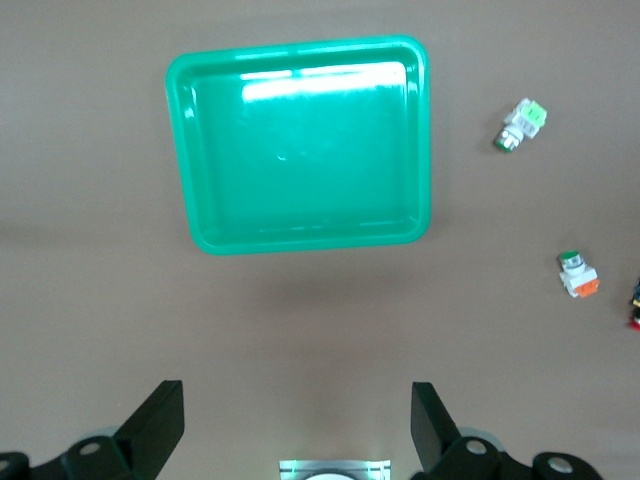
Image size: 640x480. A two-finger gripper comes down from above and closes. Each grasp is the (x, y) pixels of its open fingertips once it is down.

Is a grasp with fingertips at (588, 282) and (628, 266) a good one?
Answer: No

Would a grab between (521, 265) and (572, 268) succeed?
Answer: No

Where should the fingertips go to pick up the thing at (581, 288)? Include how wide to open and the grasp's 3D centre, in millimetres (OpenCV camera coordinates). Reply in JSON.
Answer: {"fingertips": [[554, 278], [594, 263]], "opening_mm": 58, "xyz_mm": [366, 39, 560]}

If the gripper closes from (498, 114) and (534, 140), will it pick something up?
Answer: Yes

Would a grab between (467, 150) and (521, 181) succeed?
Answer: No

